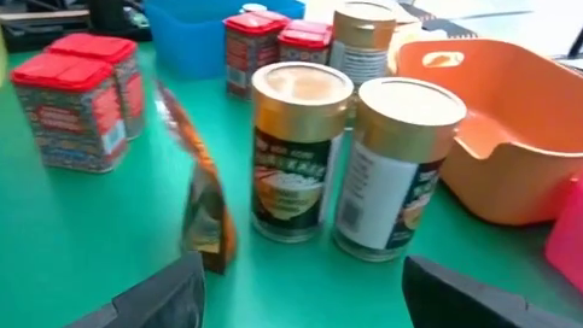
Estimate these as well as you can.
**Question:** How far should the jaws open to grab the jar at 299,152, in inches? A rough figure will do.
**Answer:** Just about 2 in.

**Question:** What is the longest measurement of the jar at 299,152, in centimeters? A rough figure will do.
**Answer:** I make the jar at 299,152 about 12 cm.

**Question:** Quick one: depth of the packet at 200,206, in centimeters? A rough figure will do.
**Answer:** About 22 cm.

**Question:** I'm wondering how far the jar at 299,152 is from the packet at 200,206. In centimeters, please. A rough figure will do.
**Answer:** 6 cm or so.

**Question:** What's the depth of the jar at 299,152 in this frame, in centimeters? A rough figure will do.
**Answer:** About 22 cm from the camera.

